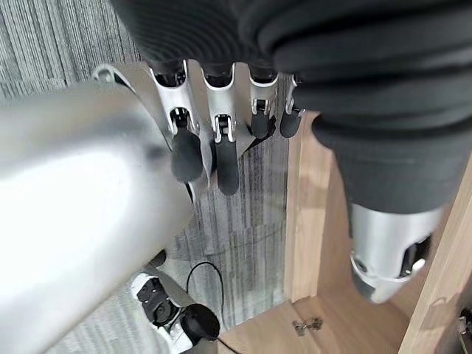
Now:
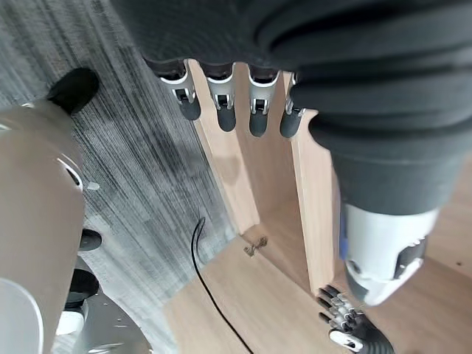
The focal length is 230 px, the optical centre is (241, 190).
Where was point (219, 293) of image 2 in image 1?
out of view
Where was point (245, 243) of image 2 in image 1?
[294, 316]
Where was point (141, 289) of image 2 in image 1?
hidden
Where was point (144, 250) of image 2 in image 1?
[194, 283]
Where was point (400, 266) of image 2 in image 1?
on the gripper
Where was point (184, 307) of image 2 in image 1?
out of view
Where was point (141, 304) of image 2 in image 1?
hidden
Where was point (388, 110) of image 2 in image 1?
on the gripper
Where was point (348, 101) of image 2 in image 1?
on the gripper
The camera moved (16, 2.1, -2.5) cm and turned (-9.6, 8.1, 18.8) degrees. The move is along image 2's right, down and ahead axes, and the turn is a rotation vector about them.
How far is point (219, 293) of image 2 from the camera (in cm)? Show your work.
Same point in image 1: out of view, so can't triangulate
Depth ≈ 82.6 cm
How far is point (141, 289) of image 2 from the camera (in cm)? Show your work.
Same point in image 1: hidden, so can't triangulate
Depth ≈ 84.7 cm
